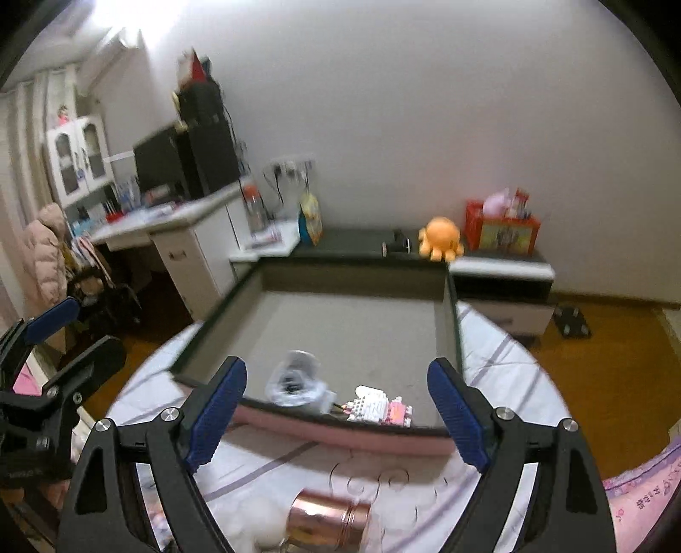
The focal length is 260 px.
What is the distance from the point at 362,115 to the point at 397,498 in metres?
1.261

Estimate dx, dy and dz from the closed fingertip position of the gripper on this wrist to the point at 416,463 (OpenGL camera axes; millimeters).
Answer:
(67, -109, -51)

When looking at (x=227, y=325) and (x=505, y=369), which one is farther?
(x=227, y=325)

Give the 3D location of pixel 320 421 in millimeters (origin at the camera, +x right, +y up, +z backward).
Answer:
(-11, -95, -176)

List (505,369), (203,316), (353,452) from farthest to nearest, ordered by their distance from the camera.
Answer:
(203,316) → (505,369) → (353,452)

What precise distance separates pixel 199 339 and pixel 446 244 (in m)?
0.940

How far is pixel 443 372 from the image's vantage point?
0.095m

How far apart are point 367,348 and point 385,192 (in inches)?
41.80

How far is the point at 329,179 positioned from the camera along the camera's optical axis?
3.971ft

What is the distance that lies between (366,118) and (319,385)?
115.9cm

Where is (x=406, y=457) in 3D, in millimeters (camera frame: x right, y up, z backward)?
(60, -139, -184)

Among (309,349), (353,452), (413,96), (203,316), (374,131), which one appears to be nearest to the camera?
(353,452)

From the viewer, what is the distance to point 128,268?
1.526 metres

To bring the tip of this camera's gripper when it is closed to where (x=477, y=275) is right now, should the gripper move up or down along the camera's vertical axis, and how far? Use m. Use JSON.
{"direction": "up", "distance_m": 0.102}

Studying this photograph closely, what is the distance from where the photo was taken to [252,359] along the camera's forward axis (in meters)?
0.298

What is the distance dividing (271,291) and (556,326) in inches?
58.73

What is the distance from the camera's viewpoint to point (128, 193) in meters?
1.489

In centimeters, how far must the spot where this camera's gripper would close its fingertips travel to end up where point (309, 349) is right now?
17.8

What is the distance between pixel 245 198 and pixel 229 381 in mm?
1307

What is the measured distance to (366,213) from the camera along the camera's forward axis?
4.182 feet

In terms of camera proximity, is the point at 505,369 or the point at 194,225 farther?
the point at 194,225

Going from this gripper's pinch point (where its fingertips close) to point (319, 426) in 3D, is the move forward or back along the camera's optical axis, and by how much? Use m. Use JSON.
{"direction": "forward", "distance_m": 0.051}

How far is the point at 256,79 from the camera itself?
0.938 metres

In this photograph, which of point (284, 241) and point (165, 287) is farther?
point (165, 287)

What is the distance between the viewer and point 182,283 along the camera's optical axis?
3.712ft

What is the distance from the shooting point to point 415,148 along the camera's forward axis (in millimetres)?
1018

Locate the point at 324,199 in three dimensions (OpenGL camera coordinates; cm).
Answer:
(-5.2, 47.1, -128.2)
